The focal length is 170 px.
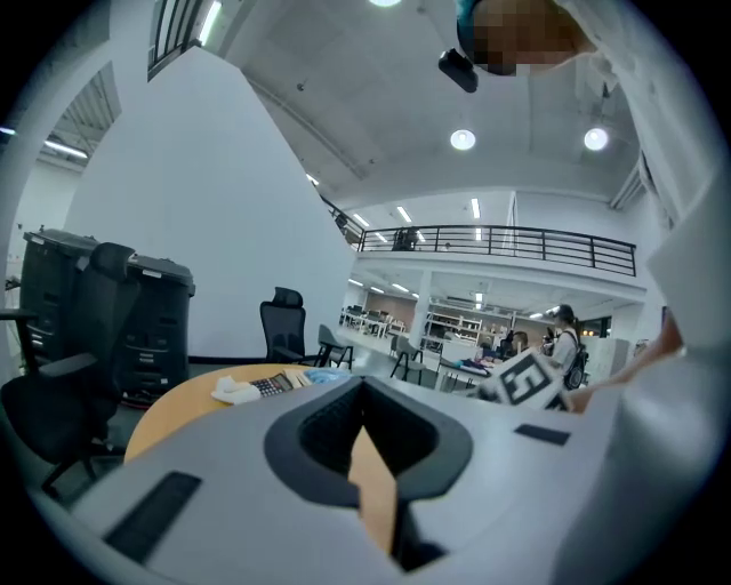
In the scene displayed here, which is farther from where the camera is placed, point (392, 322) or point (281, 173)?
point (392, 322)

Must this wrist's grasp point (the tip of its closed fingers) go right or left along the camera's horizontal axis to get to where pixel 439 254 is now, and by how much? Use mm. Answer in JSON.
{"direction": "right", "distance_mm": 1564}

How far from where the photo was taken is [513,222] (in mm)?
3378

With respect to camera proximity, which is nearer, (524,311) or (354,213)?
(524,311)

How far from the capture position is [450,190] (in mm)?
3526

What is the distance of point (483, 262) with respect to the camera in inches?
116.84

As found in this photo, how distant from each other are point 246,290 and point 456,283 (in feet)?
14.075

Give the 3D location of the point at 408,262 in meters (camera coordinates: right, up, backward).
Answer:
(0.984, 0.715, -3.903)

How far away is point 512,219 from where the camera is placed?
3502 millimetres

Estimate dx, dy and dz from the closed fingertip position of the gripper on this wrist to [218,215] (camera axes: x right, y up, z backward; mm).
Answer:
(-1349, 762, -1099)

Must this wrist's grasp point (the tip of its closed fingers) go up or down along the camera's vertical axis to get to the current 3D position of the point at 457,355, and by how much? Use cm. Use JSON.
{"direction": "down", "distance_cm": 61.4}

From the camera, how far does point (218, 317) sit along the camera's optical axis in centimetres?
135.7

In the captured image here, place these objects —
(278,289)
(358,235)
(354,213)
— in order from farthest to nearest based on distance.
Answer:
(354,213) → (358,235) → (278,289)

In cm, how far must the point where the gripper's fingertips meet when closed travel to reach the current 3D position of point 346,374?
75.8

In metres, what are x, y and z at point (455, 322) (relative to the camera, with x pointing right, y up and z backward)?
(2.257, -0.758, -4.048)

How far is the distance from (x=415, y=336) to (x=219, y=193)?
3.920 metres

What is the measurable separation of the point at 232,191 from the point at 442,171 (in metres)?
4.262

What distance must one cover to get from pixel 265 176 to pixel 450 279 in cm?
403.7

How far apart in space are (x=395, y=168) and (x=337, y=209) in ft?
6.394

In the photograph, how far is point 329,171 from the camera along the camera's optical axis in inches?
174.80

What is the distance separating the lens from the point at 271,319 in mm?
1267

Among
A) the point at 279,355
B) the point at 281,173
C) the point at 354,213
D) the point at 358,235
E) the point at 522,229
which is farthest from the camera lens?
the point at 354,213

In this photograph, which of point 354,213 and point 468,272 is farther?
point 354,213

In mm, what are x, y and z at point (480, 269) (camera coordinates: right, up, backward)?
(2309, 483, -3097)

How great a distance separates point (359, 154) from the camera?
383.5 cm

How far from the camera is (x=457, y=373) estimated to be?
1460mm

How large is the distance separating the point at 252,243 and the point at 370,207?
15.364 feet
